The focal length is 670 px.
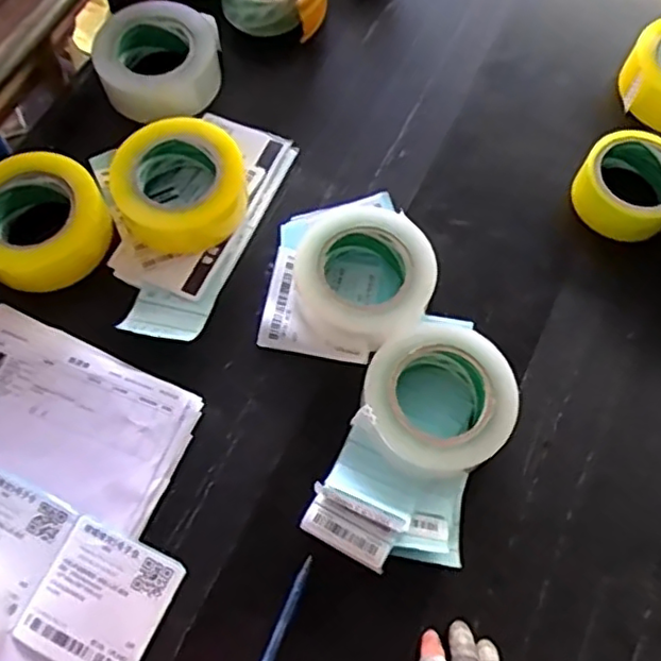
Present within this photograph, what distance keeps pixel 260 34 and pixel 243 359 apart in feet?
1.17

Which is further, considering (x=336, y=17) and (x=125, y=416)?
(x=336, y=17)

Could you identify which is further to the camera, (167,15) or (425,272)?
(167,15)

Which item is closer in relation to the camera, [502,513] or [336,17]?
[502,513]

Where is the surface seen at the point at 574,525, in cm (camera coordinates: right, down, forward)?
(20.1, 16.1, 55.3)

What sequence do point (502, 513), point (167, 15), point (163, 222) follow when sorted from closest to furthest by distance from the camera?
point (502, 513), point (163, 222), point (167, 15)

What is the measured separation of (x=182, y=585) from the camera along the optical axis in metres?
0.53

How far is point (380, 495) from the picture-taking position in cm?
55.1

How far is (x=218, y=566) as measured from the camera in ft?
1.76

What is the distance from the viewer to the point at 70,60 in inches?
26.46

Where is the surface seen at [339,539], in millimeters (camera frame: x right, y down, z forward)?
(7, 163, 525)

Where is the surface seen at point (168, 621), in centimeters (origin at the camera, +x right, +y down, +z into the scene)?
(-12.6, 22.6, 52.1)

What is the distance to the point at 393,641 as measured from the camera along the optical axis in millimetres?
524

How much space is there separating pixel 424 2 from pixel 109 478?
601 mm

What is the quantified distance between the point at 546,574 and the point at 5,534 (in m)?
0.44

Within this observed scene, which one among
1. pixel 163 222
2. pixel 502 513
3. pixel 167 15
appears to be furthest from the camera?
pixel 167 15

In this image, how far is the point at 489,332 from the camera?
0.62 metres

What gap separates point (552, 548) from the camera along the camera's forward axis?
1.794ft

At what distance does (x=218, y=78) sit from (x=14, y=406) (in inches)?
14.79

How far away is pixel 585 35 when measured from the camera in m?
0.75

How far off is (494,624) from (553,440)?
0.523 ft

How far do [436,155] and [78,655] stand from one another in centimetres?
55.2

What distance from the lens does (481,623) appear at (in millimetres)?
527
